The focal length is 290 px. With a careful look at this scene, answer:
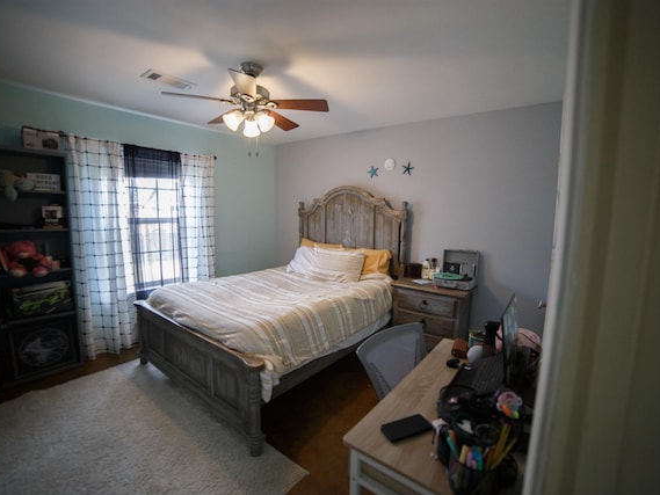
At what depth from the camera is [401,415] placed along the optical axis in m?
1.05

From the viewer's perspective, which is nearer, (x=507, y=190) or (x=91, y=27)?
(x=91, y=27)

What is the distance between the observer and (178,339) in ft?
7.44

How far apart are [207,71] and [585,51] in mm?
2358

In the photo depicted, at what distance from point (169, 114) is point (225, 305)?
2207mm

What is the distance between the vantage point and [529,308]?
104 inches

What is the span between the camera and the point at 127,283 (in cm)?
312

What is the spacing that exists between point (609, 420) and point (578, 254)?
19cm

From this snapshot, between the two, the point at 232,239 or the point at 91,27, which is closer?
the point at 91,27

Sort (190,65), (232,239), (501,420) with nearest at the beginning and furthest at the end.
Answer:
(501,420), (190,65), (232,239)

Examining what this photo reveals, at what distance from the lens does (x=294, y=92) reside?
240 centimetres

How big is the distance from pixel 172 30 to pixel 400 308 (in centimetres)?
271

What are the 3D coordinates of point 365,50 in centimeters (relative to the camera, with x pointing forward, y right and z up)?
(176, 22, 121)

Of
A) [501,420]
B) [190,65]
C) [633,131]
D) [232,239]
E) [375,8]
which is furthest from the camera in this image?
[232,239]

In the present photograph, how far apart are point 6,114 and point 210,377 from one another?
107 inches

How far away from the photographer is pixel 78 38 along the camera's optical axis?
177 centimetres

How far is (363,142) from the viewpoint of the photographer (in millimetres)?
3500

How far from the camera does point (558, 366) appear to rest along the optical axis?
346 mm

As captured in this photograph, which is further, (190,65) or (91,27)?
(190,65)

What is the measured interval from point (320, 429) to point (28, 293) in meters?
2.69

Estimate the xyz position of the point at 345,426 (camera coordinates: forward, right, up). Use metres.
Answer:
(2.03, 0.11, -1.26)

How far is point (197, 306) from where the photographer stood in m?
2.24

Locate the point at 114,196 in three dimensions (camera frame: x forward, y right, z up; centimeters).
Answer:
(293, -213, 50)
